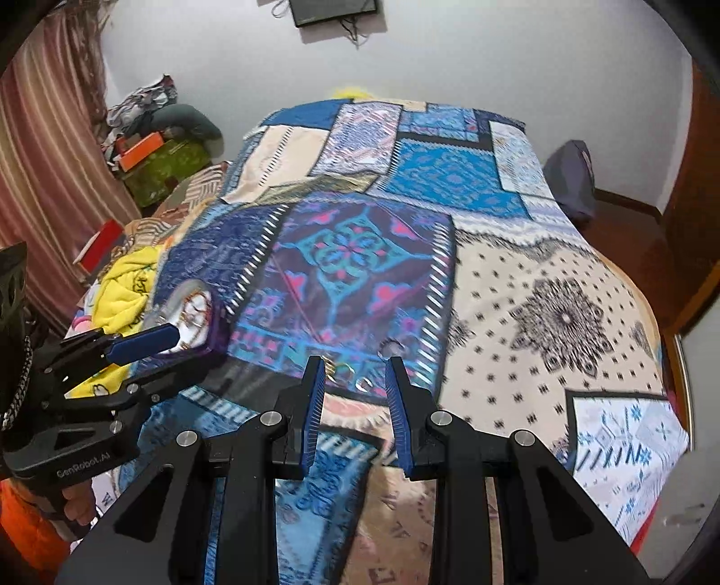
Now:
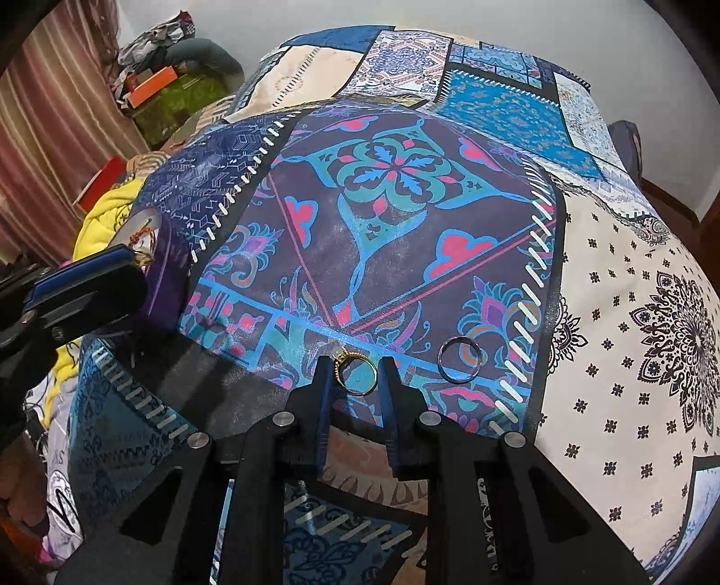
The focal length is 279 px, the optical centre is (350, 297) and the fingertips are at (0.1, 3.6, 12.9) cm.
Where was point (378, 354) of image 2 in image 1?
[347, 354]
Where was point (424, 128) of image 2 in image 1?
[368, 215]
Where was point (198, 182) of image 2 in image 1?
[221, 259]
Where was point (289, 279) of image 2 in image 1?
[294, 320]
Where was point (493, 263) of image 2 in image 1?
[408, 298]
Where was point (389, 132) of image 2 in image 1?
[346, 222]
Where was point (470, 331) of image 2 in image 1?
[396, 336]
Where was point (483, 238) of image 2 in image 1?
[401, 285]
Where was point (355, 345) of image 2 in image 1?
[334, 351]
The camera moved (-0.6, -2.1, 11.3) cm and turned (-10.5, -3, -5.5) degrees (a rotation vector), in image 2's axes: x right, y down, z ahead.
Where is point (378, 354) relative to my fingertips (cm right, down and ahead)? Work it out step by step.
Same point in image 1: (347, 354)
Lens distortion: small
With the camera's turn undone = (347, 354) rotated by (10.5, 3, 5.5) degrees = (359, 302)
Disparity in y = 302 - 354 = -52 px
Pixels from centre = 302 - 297 = 5 px
Depth = (focal length * move down - pixels from centre * move ahead) / disparity = (279 * (-2.1) - 5 * 11.3) / (-52) = (-585.9 - 56.5) / (-52) = -642.4 / (-52) = 12.4 cm
Right of the camera = (x - centre x) * depth / focal length = (378 - 350) * 12.4 / 279 = 1.2 cm
Down from the camera = (y - centre y) * depth / focal length = (354 - 297) * 12.4 / 279 = 2.5 cm
Offset = (right, down, depth) - fingertips = (1.2, 2.5, 12.4) - (0.1, 3.6, 12.9) = (1.1, -1.1, -0.5) cm
Would closing now pinch that exact spot? maybe
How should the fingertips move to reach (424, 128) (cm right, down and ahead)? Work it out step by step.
Same point in image 1: (368, 215)
Lens distortion: too large to triangulate
Depth ~ 17.4 cm
Right of the camera ~ 5.5 cm
Down from the camera ~ -12.6 cm
Offset = (right, down, depth) - fingertips = (5.5, -12.6, 17.4) - (0.1, 3.6, 12.9) = (5.4, -16.2, 4.5) cm
Would closing now pinch that exact spot? no
